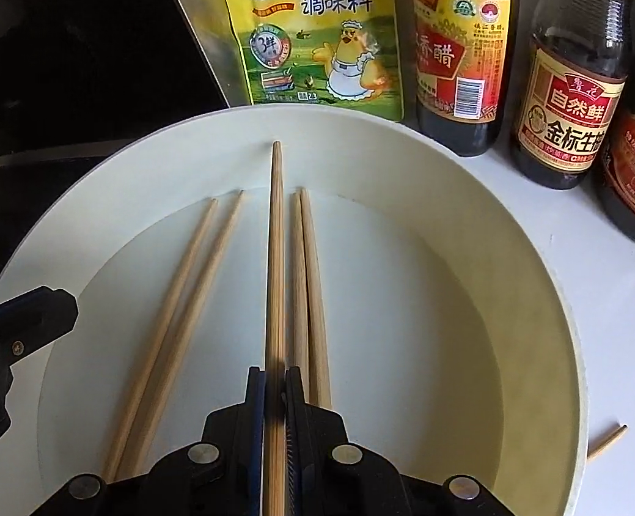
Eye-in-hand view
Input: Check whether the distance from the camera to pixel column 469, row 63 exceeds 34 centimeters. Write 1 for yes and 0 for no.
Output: 0
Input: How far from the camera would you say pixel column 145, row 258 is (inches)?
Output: It's roughly 8.7 inches from the lens.
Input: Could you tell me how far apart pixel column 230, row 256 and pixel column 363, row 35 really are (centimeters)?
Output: About 18.2 centimeters.
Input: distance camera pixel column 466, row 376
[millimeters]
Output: It's about 157 millimeters away.
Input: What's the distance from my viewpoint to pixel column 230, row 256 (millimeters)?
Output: Somewhere near 209 millimeters.
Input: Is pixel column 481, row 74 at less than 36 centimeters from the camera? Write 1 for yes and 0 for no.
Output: 1
